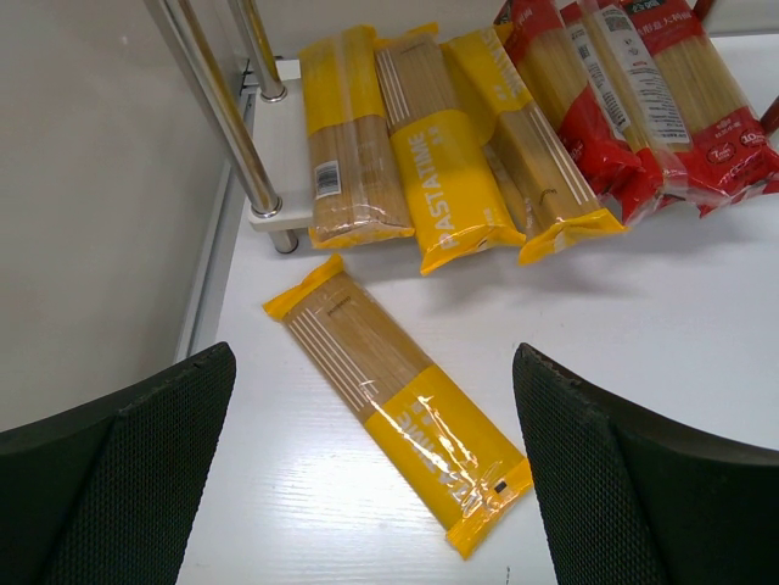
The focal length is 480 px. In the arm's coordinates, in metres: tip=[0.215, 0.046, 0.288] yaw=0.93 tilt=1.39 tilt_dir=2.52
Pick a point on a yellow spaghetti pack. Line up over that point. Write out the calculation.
Yellow spaghetti pack: pixel (464, 468)
Where the gripper would land: (409, 479)
Error right in the image ≈ 0.042 m
Error up in the image ≈ 0.007 m
Image right, in the arm's axes = (cos(yaw), sin(yaw)) = (cos(0.93), sin(0.93)) = (0.598, 0.802)
Image up, in the arm's axes = (-sin(yaw), cos(yaw)) = (-0.802, 0.598)
Move = error right × image right + error up × image up = 0.042 × (0.598, 0.802) + 0.007 × (-0.802, 0.598) = (0.020, 0.038) m
New position = tip + move = (0.215, 0.046) + (0.020, 0.038) = (0.235, 0.084) m
Distance to move = √(0.020² + 0.038²) = 0.043 m
Lined up already (within 0.02 m)? 0.043 ≥ 0.02, so no
